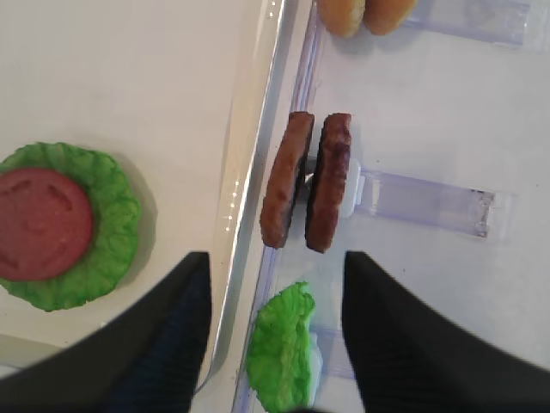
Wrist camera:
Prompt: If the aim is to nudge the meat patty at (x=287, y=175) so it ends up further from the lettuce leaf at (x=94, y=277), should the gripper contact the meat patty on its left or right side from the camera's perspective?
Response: left

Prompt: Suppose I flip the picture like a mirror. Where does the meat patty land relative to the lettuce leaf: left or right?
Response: left

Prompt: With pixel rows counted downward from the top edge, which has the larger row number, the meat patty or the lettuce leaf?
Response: the lettuce leaf

